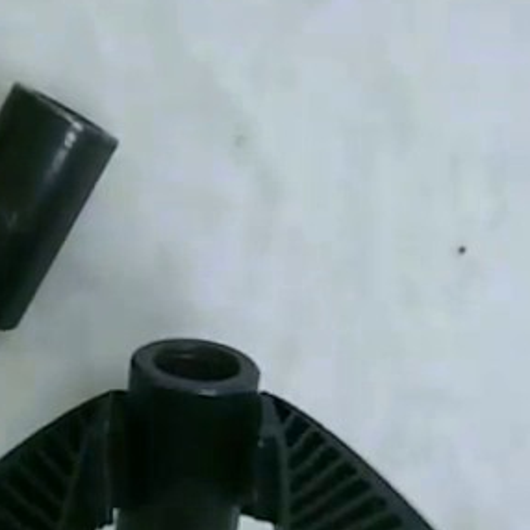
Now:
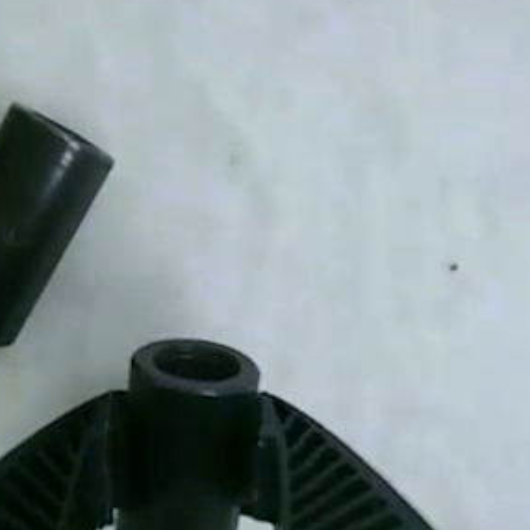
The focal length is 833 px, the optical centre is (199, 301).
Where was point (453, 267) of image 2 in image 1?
[460, 250]
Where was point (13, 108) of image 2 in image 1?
[16, 88]
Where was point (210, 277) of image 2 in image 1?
[214, 260]
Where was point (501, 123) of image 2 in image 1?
[510, 103]
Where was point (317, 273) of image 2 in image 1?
[323, 256]
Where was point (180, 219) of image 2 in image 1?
[184, 202]
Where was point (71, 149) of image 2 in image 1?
[74, 129]
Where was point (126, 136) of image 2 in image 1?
[130, 117]
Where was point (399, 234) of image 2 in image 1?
[406, 216]
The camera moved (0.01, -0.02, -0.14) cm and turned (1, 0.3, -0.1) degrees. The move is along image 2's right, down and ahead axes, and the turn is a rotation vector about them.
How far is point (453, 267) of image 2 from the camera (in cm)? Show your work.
Match in image 1: (460, 250)
Lens distortion: small
Corrected for the turn = (460, 250) rotated by (-1, -0.3, 0.1) degrees = (455, 265)
Shift in x = 455 − 453 = 2 px, too small to triangulate
Depth by eye ≈ 14.3 cm
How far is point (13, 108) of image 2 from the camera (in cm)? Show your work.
Match in image 1: (16, 88)
Lens distortion: small
Corrected for the turn = (16, 88) rotated by (-1, -0.3, 0.1) degrees = (13, 103)
Shift in y = 103 − 108 = -5 px, too small to triangulate
Depth by eye ≈ 12.4 cm
